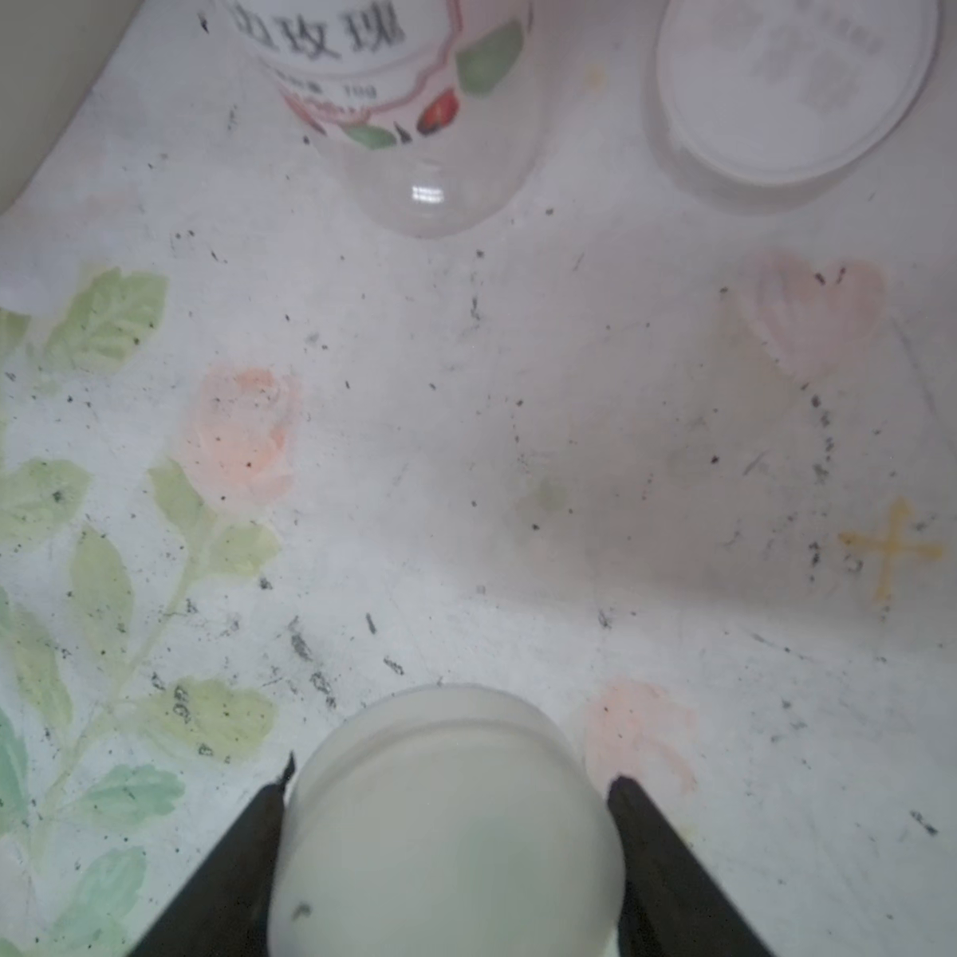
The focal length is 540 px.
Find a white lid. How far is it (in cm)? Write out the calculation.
Pixel: (789, 81)
Opposite edges: (659, 93), (916, 93)
Apparent span = 916 − 659 = 257 px
Actual span ≈ 6.7 cm
Depth = focal length × actual span ÷ apparent span = 540 × 6.7 ÷ 257 = 14.1 cm
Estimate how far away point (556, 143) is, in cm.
16.3
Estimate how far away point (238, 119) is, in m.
0.18
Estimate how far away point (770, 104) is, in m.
0.14
